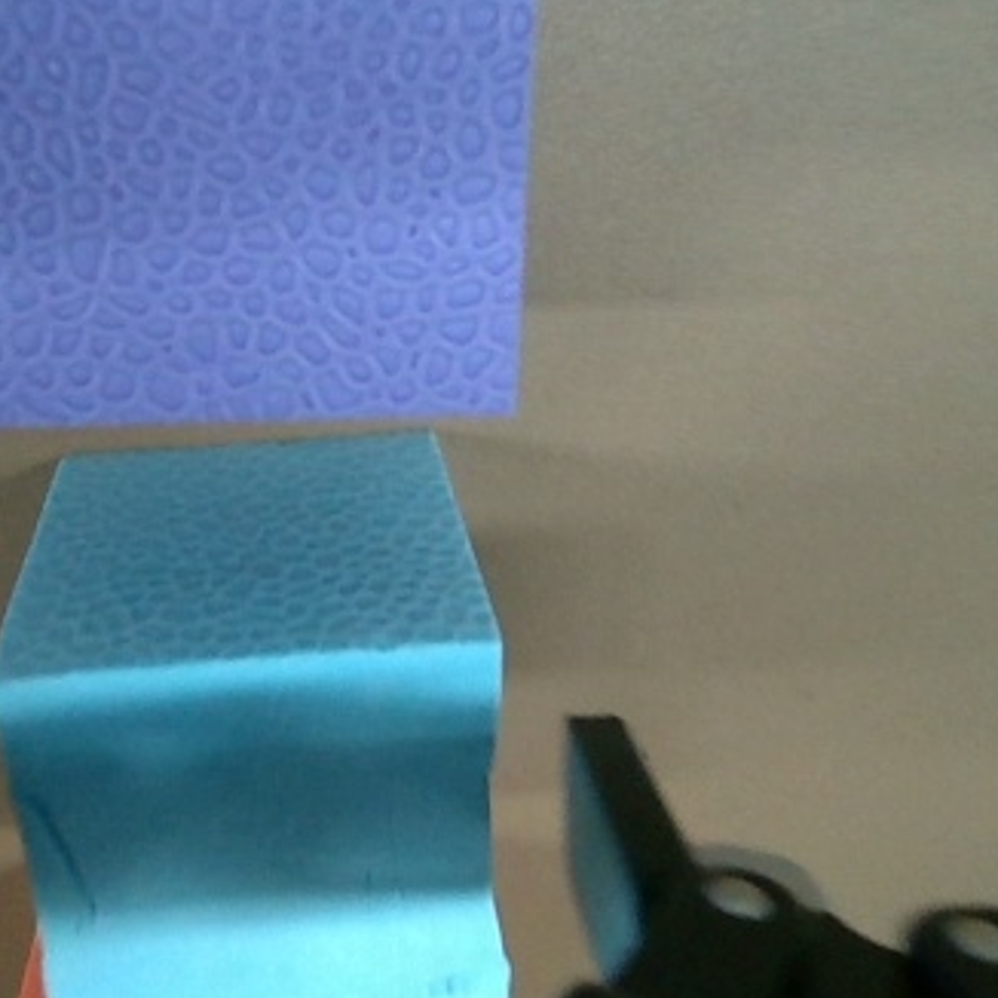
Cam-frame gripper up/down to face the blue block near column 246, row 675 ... Up.
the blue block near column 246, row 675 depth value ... 5.1 in.
